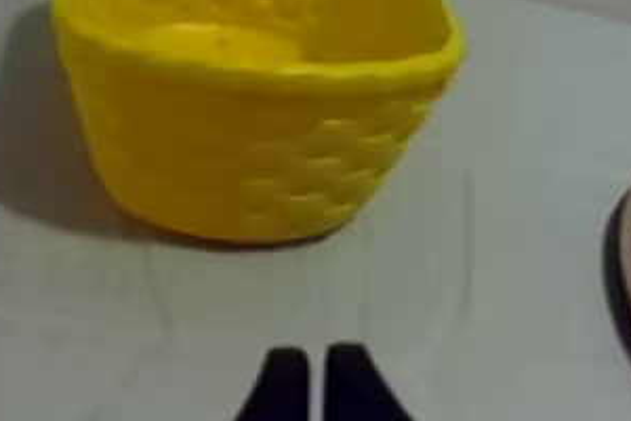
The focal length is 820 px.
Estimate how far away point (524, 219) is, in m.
0.468
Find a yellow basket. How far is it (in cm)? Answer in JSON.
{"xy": [259, 146], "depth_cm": 34.7}
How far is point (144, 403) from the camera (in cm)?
32.1
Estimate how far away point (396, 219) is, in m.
0.444
